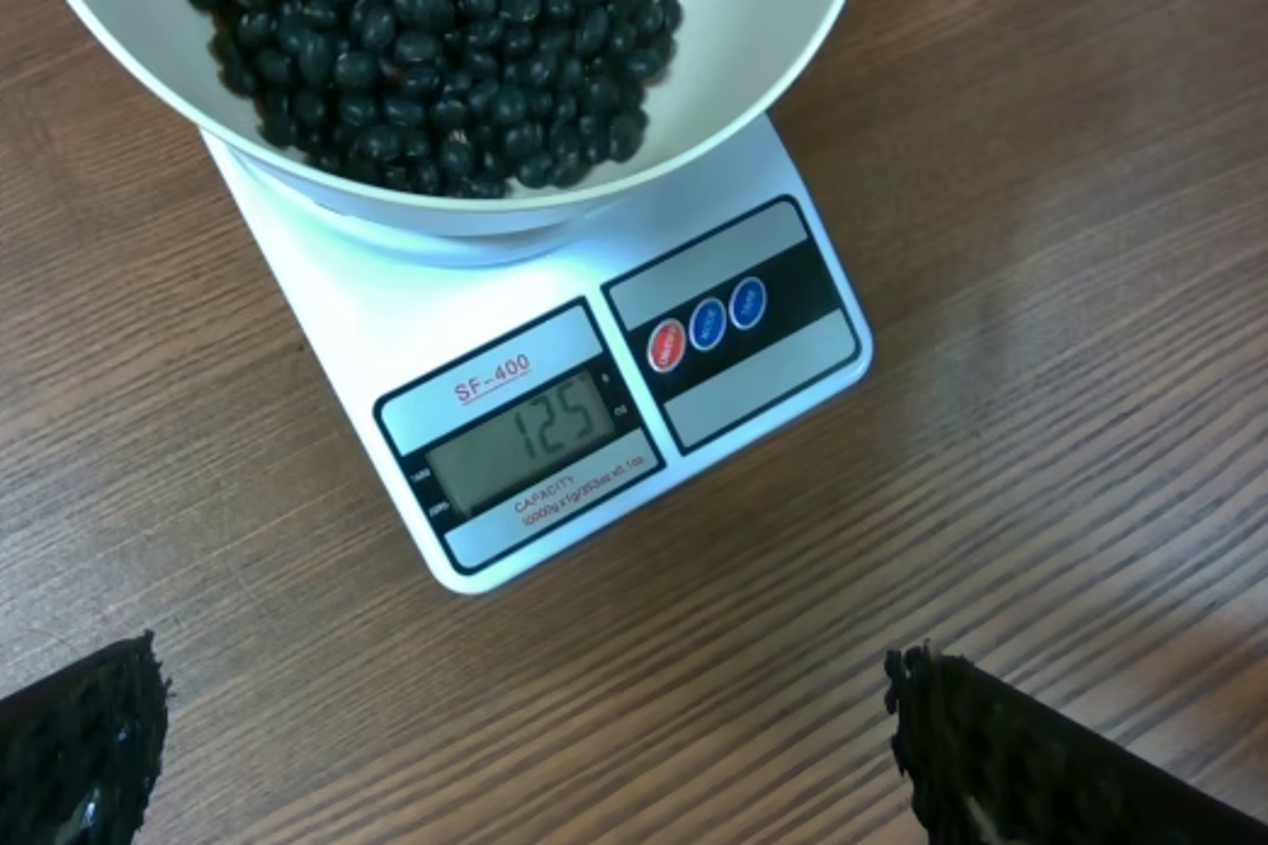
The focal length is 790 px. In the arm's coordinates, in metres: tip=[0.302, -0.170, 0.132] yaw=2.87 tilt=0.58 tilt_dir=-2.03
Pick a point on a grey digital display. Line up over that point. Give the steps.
Grey digital display: at (550, 430)
Where the gripper would land: (487, 580)
Error right in the image ≈ 0.016 m
Error up in the image ≈ 0.042 m
Image right, in the arm's axes = (cos(yaw), sin(yaw)) = (cos(2.87), sin(2.87)) = (-0.963, 0.268)
Image up, in the arm's axes = (-sin(yaw), cos(yaw)) = (-0.268, -0.963)
Move = error right × image right + error up × image up = 0.016 × (-0.963, 0.268) + 0.042 × (-0.268, -0.963) = (-0.027, -0.036) m
Target = tip + move = (0.302, -0.170) + (-0.027, -0.036) = (0.275, -0.206) m
Length of the move = √((-0.027)² + (-0.036)²) = 0.045 m
Already lined up (within 0.02 m)? 0.045 ≥ 0.02, so no
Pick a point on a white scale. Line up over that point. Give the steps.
White scale: at (555, 380)
Where the gripper would land: (487, 580)
Error right in the image ≈ 0.017 m
Error up in the image ≈ 0.057 m
Image right, in the arm's axes = (cos(yaw), sin(yaw)) = (cos(2.87), sin(2.87)) = (-0.963, 0.268)
Image up, in the arm's axes = (-sin(yaw), cos(yaw)) = (-0.268, -0.963)
Move = error right × image right + error up × image up = 0.017 × (-0.963, 0.268) + 0.057 × (-0.268, -0.963) = (-0.032, -0.050) m
Target = tip + move = (0.302, -0.170) + (-0.032, -0.050) = (0.270, -0.220) m
Length of the move = √((-0.032)² + (-0.050)²) = 0.059 m
Already lined up (within 0.02 m)? 0.059 ≥ 0.02, so no
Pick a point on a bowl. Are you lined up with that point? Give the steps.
Bowl: at (759, 10)
Where the gripper would land: (487, 580)
Error right in the image ≈ 0.057 m
Error up in the image ≈ 0.137 m
Image right, in the arm's axes = (cos(yaw), sin(yaw)) = (cos(2.87), sin(2.87)) = (-0.963, 0.268)
Image up, in the arm's axes = (-sin(yaw), cos(yaw)) = (-0.268, -0.963)
Move = error right × image right + error up × image up = 0.057 × (-0.963, 0.268) + 0.137 × (-0.268, -0.963) = (-0.092, -0.117) m
Target = tip + move = (0.302, -0.170) + (-0.092, -0.117) = (0.210, -0.287) m
Length of the move = √((-0.092)² + (-0.117)²) = 0.149 m
Lined up (within 0.02 m)? 0.149 ≥ 0.02, so no
